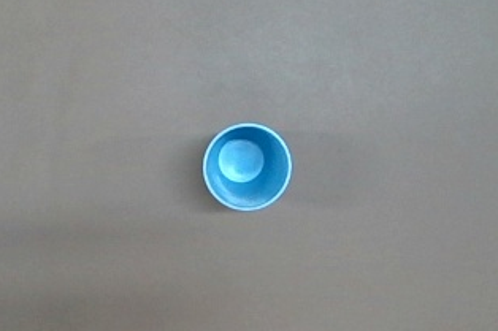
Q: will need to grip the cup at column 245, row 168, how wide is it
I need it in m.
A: 0.09 metres.
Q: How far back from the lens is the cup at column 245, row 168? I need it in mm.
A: 653 millimetres.
